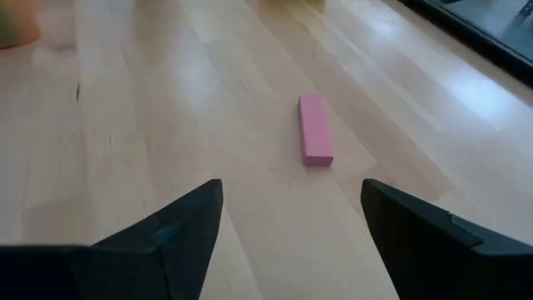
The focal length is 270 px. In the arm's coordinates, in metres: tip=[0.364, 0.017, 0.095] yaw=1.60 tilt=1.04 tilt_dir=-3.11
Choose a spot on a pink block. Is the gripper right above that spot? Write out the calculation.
Pink block: at (315, 129)
Spot straight below the gripper: (281, 267)
Offset right in the picture ≈ 0.032 m
Offset up in the picture ≈ 0.114 m
Picture right, in the arm's axes = (cos(yaw), sin(yaw)) = (cos(1.60), sin(1.60)) = (-0.029, 1.000)
Picture up, in the arm's axes = (-sin(yaw), cos(yaw)) = (-1.000, -0.029)
Move = offset right × picture right + offset up × picture up = 0.032 × (-0.029, 1.000) + 0.114 × (-1.000, -0.029) = (-0.115, 0.029) m
New position = tip + move = (0.364, 0.017) + (-0.115, 0.029) = (0.249, 0.046) m
Distance to move = √((-0.115)² + 0.029²) = 0.119 m
Lined up (within 0.02 m)? 0.119 ≥ 0.02, so no
